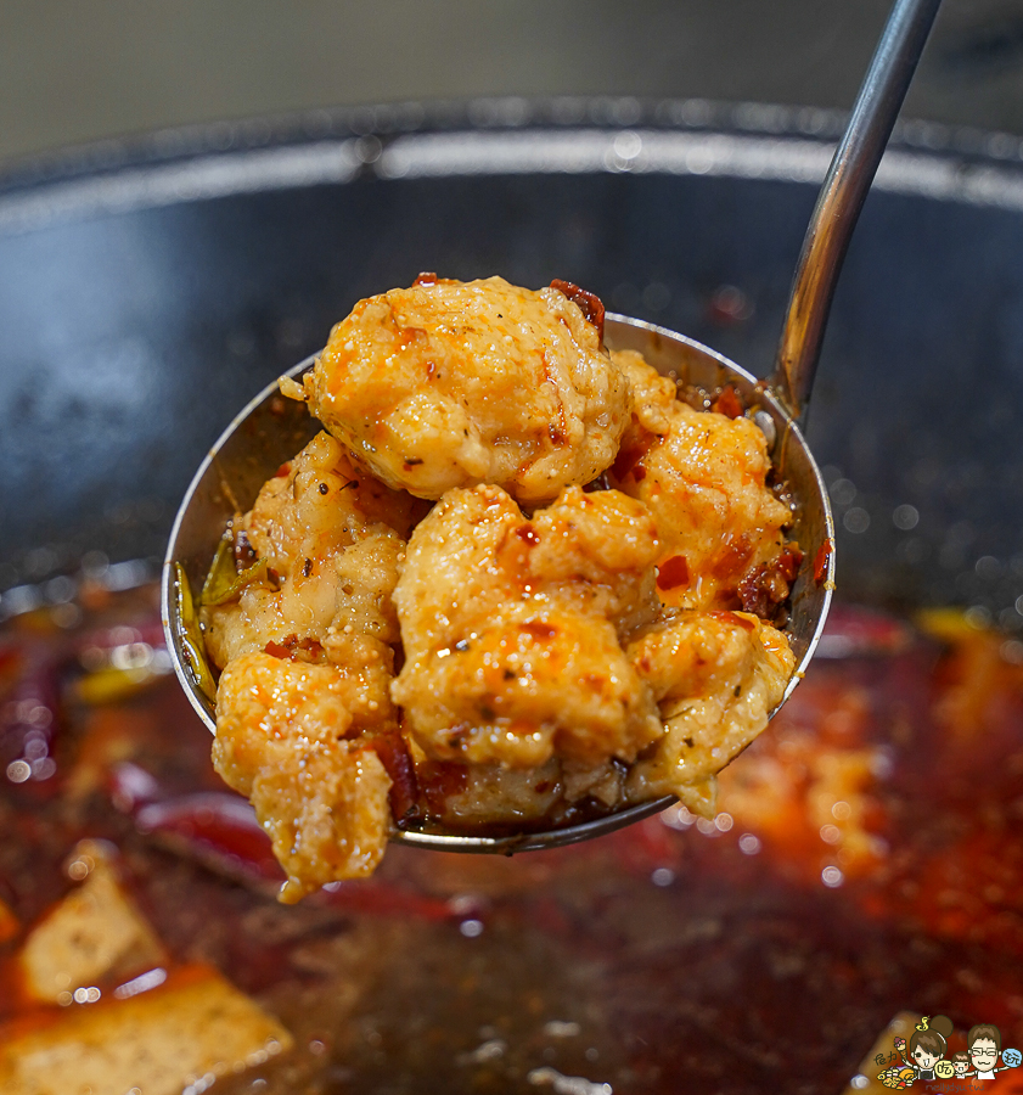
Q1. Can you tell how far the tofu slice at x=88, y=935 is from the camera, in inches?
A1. Roughly 12.4 inches from the viewpoint.

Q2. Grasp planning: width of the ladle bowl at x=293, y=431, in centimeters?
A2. Something like 10.8 centimeters.

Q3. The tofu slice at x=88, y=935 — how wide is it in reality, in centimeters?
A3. 2.9 centimeters or so.

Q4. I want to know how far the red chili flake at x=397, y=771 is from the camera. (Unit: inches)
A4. 8.4 inches or so.

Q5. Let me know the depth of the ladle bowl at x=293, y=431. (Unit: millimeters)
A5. Its depth is about 261 millimeters.

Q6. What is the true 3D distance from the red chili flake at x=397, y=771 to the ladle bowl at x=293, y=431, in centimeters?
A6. Close to 7.3 centimeters.

